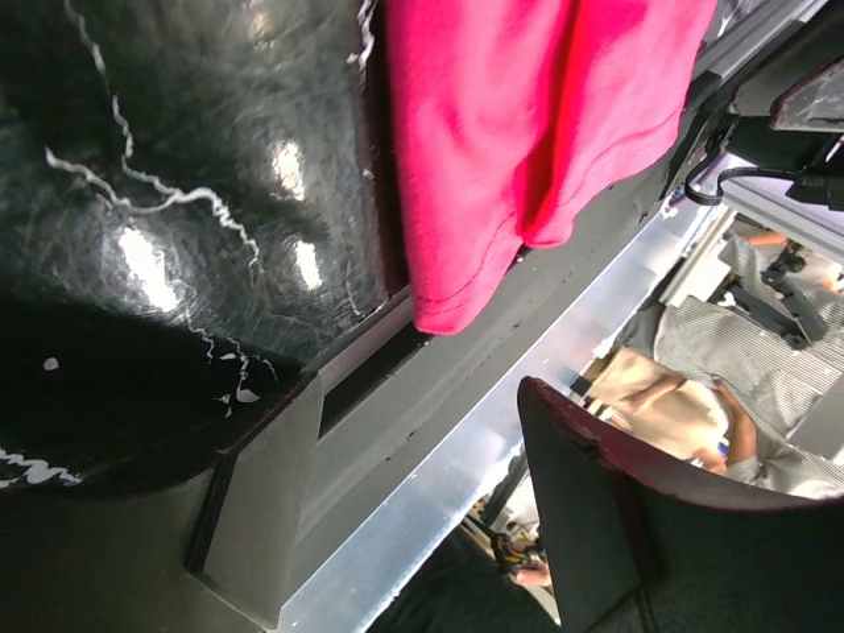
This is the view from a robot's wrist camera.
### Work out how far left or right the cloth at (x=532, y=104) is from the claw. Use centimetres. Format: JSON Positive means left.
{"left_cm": -3}

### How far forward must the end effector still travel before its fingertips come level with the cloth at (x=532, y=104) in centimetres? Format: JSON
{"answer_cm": 5}

